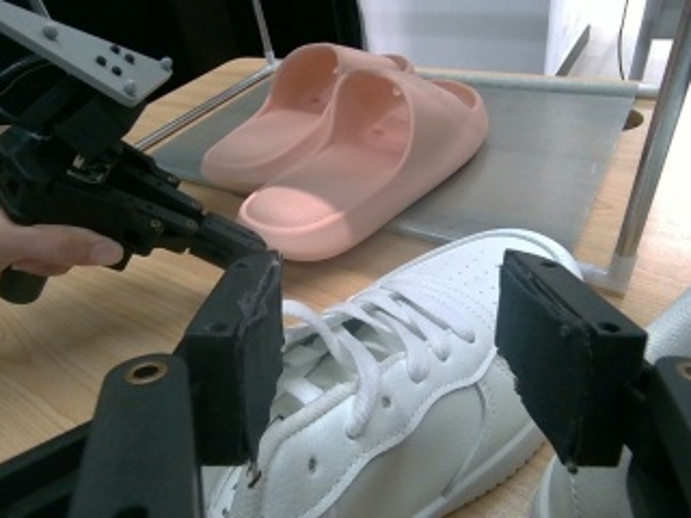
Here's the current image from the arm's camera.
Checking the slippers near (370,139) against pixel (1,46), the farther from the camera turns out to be pixel (1,46).
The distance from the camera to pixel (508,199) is 33.9 cm.
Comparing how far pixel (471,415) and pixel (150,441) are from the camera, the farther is pixel (471,415).
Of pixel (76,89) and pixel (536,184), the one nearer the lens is pixel (76,89).
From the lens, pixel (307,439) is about 11.7 cm away.
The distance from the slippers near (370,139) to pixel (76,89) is 22.2 cm.
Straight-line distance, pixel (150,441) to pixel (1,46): 134.5 cm.
